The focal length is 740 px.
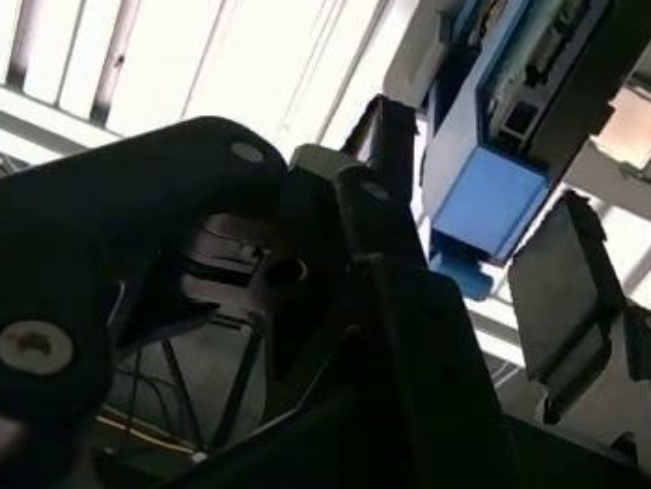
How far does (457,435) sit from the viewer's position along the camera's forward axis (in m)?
0.072

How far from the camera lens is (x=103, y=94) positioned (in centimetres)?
36.8

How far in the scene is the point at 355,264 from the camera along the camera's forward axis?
0.316ft

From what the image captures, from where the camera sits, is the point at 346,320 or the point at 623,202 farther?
the point at 623,202

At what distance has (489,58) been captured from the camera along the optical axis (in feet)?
0.655

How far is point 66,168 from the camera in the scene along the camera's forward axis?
0.091 metres

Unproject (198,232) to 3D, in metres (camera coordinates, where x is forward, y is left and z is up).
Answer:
(0.103, 0.017, 0.002)

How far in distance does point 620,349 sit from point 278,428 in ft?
0.193

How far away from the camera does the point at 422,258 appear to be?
0.103 metres

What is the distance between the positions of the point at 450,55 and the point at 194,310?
0.211 meters

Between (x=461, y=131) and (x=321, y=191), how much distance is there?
9.5 cm

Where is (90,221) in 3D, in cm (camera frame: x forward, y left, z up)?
(8.5, 2.5, 0.3)

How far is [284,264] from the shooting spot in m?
0.107

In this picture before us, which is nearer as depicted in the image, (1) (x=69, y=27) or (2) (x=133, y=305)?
(2) (x=133, y=305)

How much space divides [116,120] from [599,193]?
23.5 centimetres

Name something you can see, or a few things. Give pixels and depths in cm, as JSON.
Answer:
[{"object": "disk", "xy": [569, 12], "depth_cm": 16.1}]

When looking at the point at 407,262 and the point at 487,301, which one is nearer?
the point at 407,262

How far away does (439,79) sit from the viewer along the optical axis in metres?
0.285
